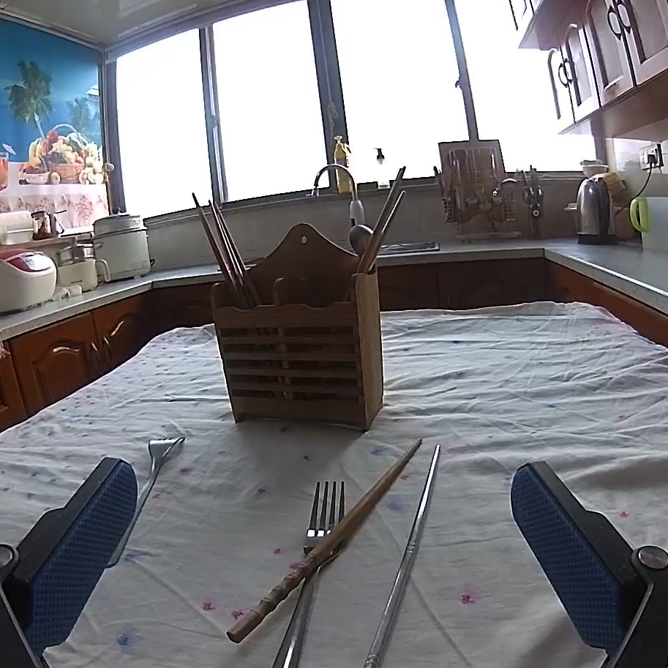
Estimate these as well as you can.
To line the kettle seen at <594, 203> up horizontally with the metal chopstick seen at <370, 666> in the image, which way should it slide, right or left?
left

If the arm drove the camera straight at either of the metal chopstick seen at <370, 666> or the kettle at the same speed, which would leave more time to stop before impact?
the kettle

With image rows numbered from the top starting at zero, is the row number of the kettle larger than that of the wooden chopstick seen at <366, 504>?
no

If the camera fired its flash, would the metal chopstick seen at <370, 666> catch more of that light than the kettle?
yes

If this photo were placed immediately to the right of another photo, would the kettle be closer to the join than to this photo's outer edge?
no

